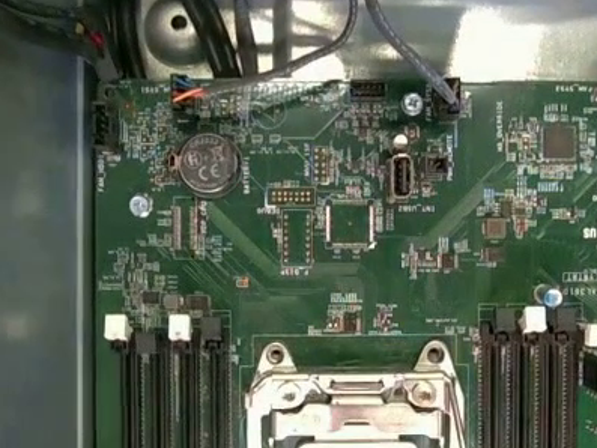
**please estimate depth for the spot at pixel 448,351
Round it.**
20 centimeters

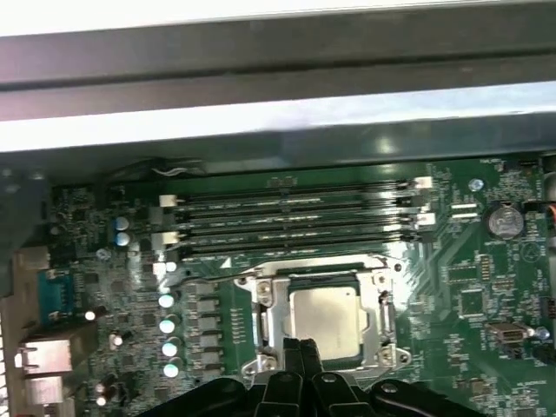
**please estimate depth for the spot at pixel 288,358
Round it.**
13 centimeters

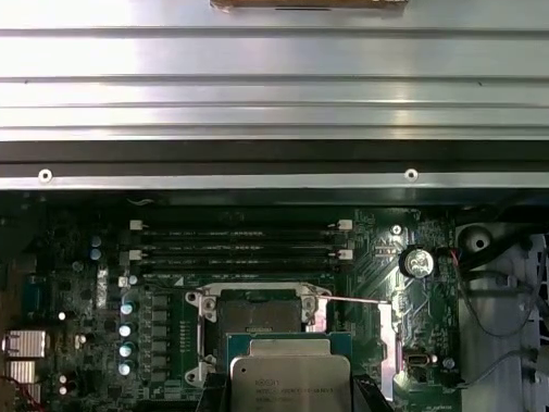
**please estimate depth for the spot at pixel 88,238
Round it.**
30 centimeters

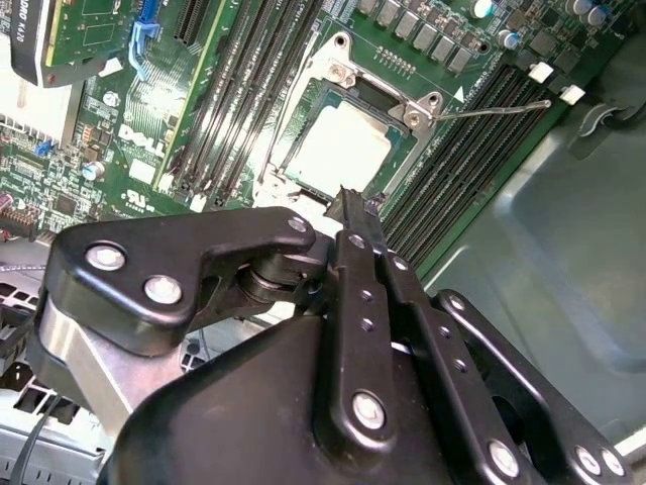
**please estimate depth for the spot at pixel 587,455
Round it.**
8 centimeters

